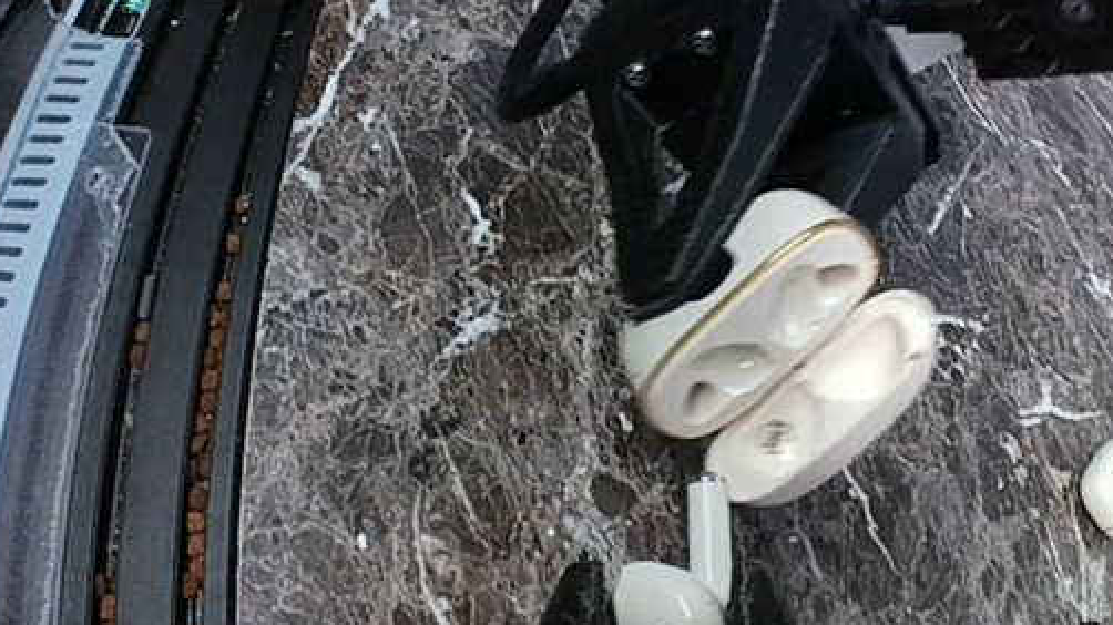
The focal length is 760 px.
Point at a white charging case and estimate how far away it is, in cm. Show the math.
Pixel: (706, 362)
Edge pixels: (643, 413), (847, 216)
Size in pixels = √((847 − 643)² + (413 − 216)²) = 284 px
Physical size ≈ 5.3 cm
Distance from the camera = focal length × physical size ÷ size in pixels = 760 × 5.3 ÷ 284 = 14.2 cm
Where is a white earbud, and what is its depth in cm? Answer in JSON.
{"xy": [670, 608], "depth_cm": 8.1}
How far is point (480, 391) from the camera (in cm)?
26.2
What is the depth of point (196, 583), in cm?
19.0
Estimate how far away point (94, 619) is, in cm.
16.7
